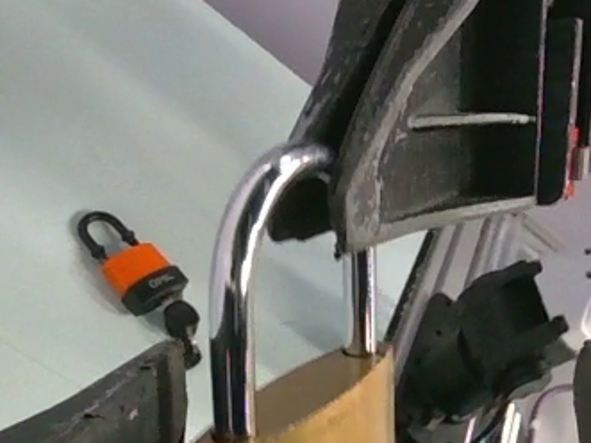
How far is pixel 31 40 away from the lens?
0.65 meters

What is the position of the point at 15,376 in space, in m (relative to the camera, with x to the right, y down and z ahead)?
(-0.166, 0.093, 0.477)

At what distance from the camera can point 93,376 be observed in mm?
502

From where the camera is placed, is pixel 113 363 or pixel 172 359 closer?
pixel 172 359

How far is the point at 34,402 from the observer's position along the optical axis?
474 mm

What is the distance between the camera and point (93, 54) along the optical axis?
0.67 metres

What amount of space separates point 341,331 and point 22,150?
0.28m

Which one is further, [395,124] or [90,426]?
[395,124]

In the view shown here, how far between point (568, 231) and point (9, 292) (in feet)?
1.93

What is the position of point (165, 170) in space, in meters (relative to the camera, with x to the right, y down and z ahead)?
(-0.102, -0.040, 0.636)

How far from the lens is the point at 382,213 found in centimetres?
16.5

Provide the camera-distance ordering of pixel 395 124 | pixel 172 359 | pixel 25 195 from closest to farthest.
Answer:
pixel 172 359 < pixel 395 124 < pixel 25 195

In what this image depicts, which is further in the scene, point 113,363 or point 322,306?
point 322,306

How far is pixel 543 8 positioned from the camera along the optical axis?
7.46 inches

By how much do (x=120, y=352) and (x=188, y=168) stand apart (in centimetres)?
18.6

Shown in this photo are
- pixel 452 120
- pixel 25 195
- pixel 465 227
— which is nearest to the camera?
pixel 452 120

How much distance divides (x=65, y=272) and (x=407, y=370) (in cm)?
27.4

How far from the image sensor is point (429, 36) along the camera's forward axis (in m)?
0.17

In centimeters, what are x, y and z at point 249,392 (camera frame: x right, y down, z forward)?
(-0.8, 3.1, 13.9)

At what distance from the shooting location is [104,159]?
0.61 m

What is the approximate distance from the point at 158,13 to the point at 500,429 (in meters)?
0.49

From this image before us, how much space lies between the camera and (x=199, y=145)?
26.58 inches

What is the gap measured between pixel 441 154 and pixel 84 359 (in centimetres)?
37.5
